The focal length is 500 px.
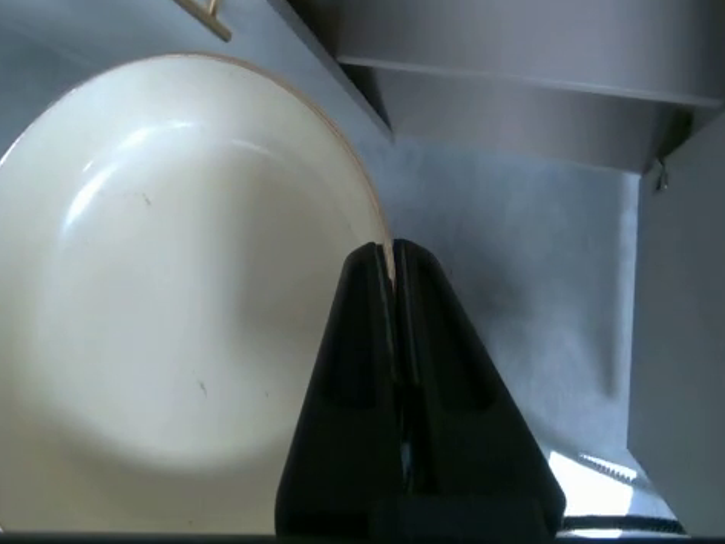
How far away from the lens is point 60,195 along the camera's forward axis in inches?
6.57

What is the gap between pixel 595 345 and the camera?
82.1cm

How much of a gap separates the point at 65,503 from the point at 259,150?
123 mm

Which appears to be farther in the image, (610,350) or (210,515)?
(610,350)

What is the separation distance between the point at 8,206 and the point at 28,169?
0.044 ft

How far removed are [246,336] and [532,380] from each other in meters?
0.78

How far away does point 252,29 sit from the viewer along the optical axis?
1.482ft

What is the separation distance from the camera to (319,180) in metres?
0.15

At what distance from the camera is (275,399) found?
158mm

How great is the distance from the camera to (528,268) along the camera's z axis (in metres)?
0.85

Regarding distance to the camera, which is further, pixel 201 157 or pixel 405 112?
pixel 405 112

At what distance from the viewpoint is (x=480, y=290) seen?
876 millimetres

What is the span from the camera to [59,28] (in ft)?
1.86

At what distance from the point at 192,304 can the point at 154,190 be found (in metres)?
0.04

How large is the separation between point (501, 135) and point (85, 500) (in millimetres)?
701

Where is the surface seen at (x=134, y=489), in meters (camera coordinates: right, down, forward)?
(-0.073, 0.070, 0.159)

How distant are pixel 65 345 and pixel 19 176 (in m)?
0.06

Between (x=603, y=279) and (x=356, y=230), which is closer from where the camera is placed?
(x=356, y=230)

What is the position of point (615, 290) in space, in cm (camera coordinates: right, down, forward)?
(40.3, 2.9, 81.0)

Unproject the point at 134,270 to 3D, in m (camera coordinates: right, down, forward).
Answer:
(-0.078, -0.001, 0.170)

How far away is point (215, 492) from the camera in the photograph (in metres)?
0.16
